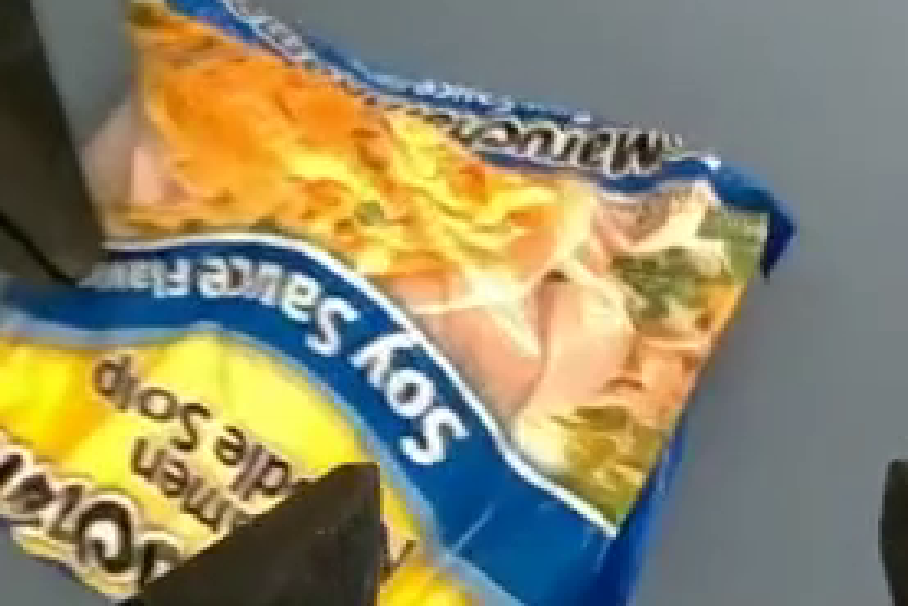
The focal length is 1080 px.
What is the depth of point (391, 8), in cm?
20.7
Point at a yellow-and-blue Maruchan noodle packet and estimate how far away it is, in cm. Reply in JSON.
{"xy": [427, 266], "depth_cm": 16.5}
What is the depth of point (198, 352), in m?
0.167
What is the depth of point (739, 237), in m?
0.167
